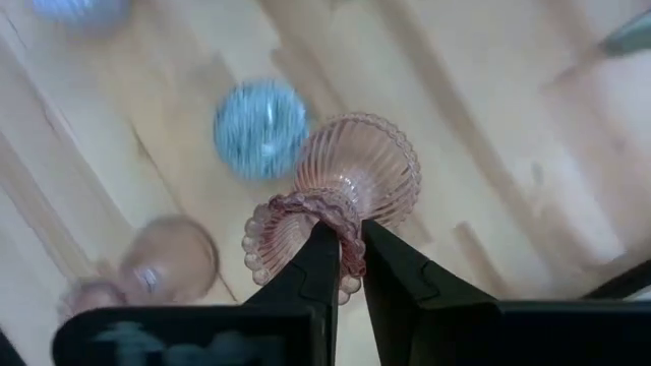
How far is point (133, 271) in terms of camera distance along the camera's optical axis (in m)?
0.258

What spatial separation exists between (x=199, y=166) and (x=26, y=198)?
0.147 m

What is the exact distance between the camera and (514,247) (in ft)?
0.815

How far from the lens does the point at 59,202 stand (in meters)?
0.264

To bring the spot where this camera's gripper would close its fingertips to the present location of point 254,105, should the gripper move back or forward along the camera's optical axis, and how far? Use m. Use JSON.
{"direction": "forward", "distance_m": 0.107}

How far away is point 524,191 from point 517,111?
0.197 feet

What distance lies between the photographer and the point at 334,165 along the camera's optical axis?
0.456 feet

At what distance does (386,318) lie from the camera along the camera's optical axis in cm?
7.9

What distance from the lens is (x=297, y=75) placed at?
0.821 ft

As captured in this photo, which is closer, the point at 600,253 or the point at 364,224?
the point at 364,224

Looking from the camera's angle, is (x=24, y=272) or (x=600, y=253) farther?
(x=24, y=272)

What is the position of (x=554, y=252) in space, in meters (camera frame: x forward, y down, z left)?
(0.247, 0.053, -0.174)

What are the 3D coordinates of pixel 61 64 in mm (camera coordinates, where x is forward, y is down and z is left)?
(259, -93, 208)

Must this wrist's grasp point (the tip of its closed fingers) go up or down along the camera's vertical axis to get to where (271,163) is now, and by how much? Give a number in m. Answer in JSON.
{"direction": "up", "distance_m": 0.031}

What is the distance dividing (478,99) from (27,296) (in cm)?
39.0

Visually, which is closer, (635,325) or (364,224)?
(635,325)

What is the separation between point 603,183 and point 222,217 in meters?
0.288

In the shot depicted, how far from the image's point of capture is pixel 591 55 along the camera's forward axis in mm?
240

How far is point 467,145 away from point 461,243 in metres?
0.074

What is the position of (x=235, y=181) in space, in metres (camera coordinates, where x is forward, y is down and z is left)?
(0.256, 0.000, 0.068)

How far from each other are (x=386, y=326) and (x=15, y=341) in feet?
1.124

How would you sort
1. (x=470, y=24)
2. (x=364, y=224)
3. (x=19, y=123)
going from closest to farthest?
(x=364, y=224) < (x=470, y=24) < (x=19, y=123)

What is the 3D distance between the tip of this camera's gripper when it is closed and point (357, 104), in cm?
16.1

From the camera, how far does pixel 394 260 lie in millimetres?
76

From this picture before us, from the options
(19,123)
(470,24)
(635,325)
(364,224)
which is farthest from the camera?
(19,123)

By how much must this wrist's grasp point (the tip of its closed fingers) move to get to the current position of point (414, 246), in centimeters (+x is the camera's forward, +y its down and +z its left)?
(14.3, 3.1, -5.8)

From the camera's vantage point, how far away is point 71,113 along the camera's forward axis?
0.856ft
